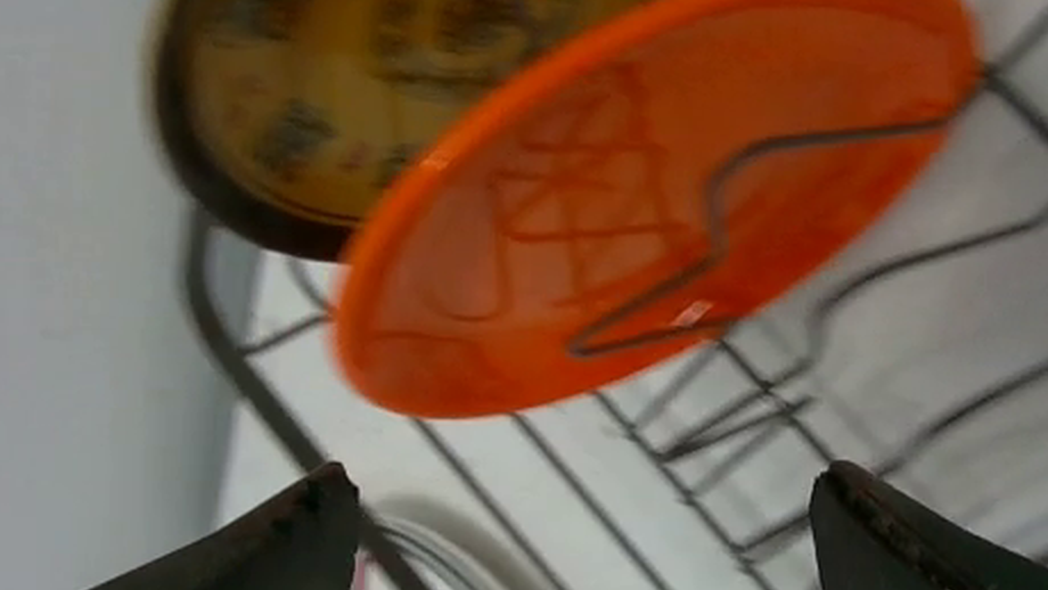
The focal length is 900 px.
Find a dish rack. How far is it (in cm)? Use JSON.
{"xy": [782, 402], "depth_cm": 28.6}
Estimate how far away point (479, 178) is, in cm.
14.5
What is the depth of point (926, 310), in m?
0.243
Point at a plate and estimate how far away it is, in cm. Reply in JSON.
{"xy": [470, 265], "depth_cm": 16.7}
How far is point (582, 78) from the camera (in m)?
0.135
